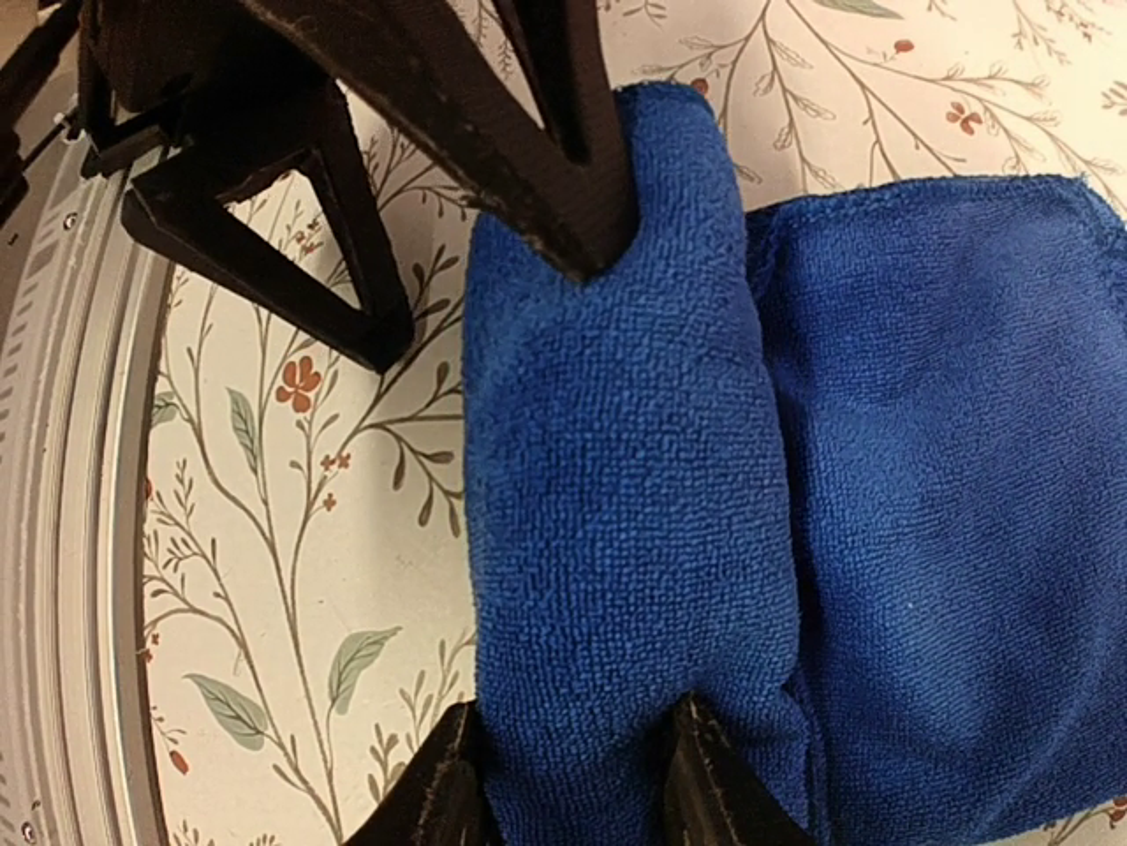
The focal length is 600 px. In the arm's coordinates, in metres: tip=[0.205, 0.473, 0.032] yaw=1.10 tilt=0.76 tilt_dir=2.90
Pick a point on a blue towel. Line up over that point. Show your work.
Blue towel: at (828, 506)
Spot straight below the gripper: (574, 726)
Gap right in the image ≈ 0.048 m
Gap up in the image ≈ 0.037 m
Image right, in the arm's axes = (cos(yaw), sin(yaw)) = (cos(1.10), sin(1.10)) = (0.454, 0.891)
Image up, in the arm's axes = (-sin(yaw), cos(yaw)) = (-0.891, 0.454)
Move = gap right · image right + gap up · image up = 0.048 · (0.454, 0.891) + 0.037 · (-0.891, 0.454) = (-0.011, 0.060) m
Target = tip + move = (0.205, 0.473) + (-0.011, 0.060) = (0.194, 0.533) m
Distance to move = √((-0.011)² + 0.060²) = 0.061 m
Lined up before moving (within 0.02 m)? 0.061 ≥ 0.02, so no
